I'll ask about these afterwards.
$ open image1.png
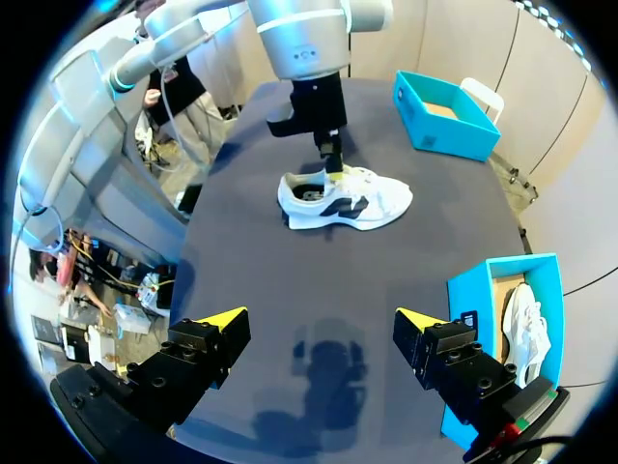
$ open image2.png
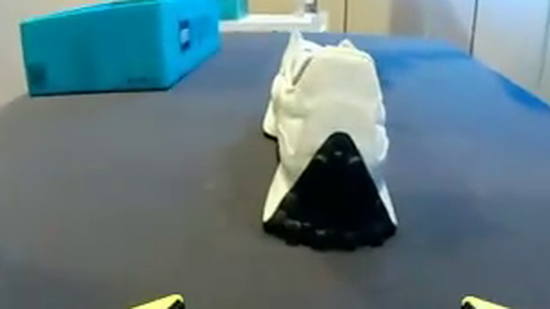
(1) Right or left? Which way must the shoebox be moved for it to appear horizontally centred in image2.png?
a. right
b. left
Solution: a.
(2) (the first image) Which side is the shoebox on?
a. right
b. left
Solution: a.
